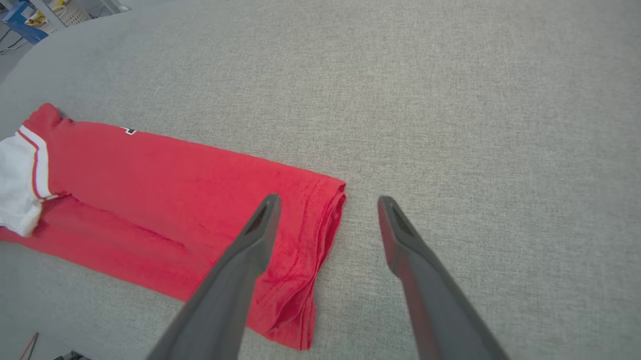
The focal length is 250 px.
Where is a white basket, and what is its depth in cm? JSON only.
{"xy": [74, 15], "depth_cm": 116.2}
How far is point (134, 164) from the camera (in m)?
0.237
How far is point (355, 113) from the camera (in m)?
0.220
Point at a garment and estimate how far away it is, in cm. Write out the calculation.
Pixel: (161, 194)
Opposite edges: (144, 286), (182, 141)
Apparent span = √((182 - 144)² + (286 - 141)²) = 150 px
Actual span ≈ 13.5 cm
Depth = focal length × actual span / apparent span = 250 × 13.5 / 150 = 22.5 cm
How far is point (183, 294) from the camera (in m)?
0.200
